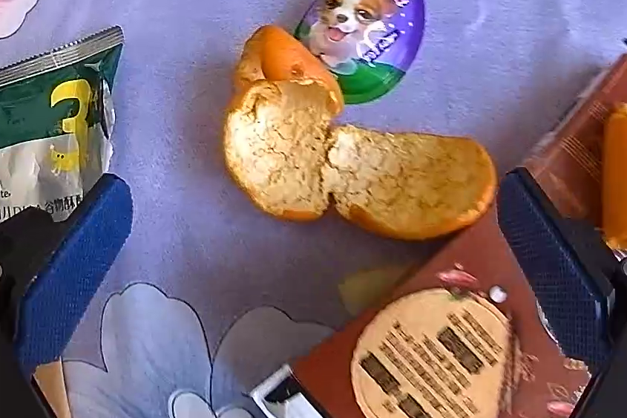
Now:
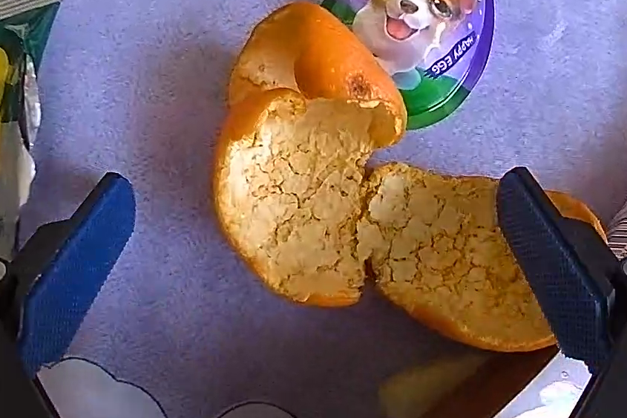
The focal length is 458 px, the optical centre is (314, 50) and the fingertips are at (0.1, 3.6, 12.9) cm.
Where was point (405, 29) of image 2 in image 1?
[339, 33]
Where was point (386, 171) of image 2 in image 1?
[339, 131]
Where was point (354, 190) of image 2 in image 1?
[319, 146]
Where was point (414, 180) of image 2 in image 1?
[361, 137]
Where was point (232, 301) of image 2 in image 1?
[246, 230]
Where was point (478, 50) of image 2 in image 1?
[409, 42]
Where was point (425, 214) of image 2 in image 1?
[372, 161]
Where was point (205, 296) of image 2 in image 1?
[227, 228]
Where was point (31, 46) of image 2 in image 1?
[105, 74]
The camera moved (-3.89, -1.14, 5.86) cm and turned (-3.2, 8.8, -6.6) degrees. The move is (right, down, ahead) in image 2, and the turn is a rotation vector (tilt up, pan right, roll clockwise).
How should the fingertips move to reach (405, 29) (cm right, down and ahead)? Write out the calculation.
Same point in image 1: (339, 33)
Lens distortion: small
With the camera's turn undone = (339, 33) rotated by (3.2, -8.8, 6.6) degrees = (272, 6)
Disparity in x = 272 - 405 = -133 px
Pixels from centre = 272 - 314 = -42 px
Depth = (focal length * move right - pixels from centre * move ahead) / disparity = (458 * (-3.89) - (-42) * 5.86) / (-133) = (-1781.62 - (-246.12)) / (-133) = -1535.5 / (-133) = 11.5 cm
Right of the camera = (x - centre x) * depth / focal length = (405 - 314) * 11.5 / 458 = 2.3 cm
Down from the camera = (y - centre y) * depth / focal length = (29 - 50) * 11.5 / 458 = -0.5 cm
Offset = (right, down, depth) - fingertips = (2.3, -0.5, 11.5) - (0.1, 3.6, 12.9) = (2.2, -4.1, -1.4) cm
If I closed now, would that point be between the fingertips? no
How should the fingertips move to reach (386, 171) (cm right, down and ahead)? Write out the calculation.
Same point in image 1: (339, 131)
Lens distortion: small
With the camera's turn undone = (339, 131) rotated by (3.2, -8.8, 6.6) degrees = (261, 103)
Disparity in x = 261 - 386 = -125 px
Pixels from centre = 261 - 314 = -53 px
Depth = (focal length * move right - pixels from centre * move ahead) / disparity = (458 * (-3.89) - (-53) * 5.86) / (-125) = (-1781.62 - (-310.58)) / (-125) = -1471.04 / (-125) = 11.8 cm
Right of the camera = (x - centre x) * depth / focal length = (386 - 314) * 11.8 / 458 = 1.9 cm
Down from the camera = (y - centre y) * depth / focal length = (171 - 50) * 11.8 / 458 = 3.1 cm
Offset = (right, down, depth) - fingertips = (1.9, 3.1, 11.8) - (0.1, 3.6, 12.9) = (1.8, -0.5, -1.1) cm
If I closed now, would that point be between the fingertips? yes
